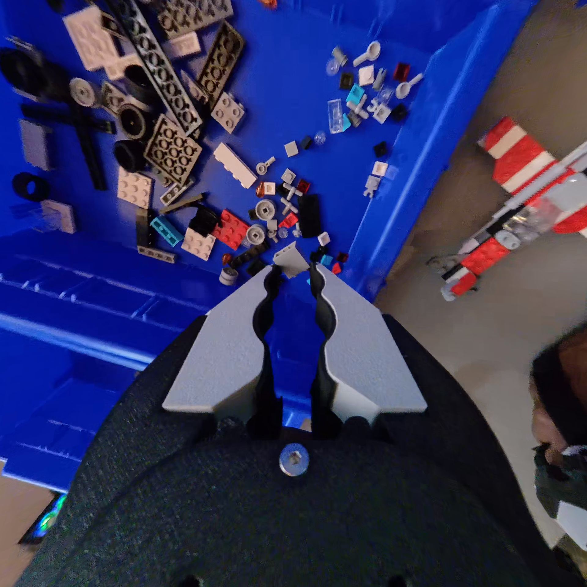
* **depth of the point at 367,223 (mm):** 182
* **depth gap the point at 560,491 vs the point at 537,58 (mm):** 34
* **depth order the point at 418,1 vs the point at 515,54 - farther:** point at 515,54
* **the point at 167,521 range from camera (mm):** 43
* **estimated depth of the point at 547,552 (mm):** 42
